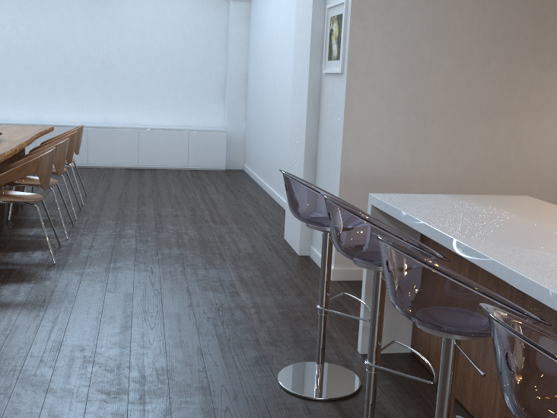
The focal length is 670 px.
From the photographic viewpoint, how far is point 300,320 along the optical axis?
4.06m

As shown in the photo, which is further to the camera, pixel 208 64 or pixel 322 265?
pixel 208 64

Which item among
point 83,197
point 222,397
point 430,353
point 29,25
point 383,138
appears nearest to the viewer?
point 222,397

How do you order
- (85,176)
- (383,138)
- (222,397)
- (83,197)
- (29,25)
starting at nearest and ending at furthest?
(222,397)
(383,138)
(83,197)
(85,176)
(29,25)

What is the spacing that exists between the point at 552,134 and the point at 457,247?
9.73ft

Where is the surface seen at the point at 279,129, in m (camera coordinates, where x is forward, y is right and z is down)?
(7.90, 0.01, -0.93)

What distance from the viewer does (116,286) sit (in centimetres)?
453

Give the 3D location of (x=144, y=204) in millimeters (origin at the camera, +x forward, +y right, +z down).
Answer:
(7409, -1475, -51)

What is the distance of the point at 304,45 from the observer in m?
5.42

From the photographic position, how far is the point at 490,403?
2.81m

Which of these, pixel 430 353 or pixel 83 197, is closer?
pixel 430 353

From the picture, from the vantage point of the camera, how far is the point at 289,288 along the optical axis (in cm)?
466

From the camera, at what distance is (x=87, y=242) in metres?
5.65

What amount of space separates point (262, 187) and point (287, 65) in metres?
1.96

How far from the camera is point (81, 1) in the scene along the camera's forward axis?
9.97 meters

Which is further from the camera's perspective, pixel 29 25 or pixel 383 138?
pixel 29 25

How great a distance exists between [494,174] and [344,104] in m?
1.27

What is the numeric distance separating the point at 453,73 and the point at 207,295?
2324mm

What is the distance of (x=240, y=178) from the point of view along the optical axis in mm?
9663

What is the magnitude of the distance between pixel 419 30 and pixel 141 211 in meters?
3.60

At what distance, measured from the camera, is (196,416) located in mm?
2853

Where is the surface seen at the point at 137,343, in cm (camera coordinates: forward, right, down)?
(359, -75, 72)

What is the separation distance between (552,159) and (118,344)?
345 centimetres
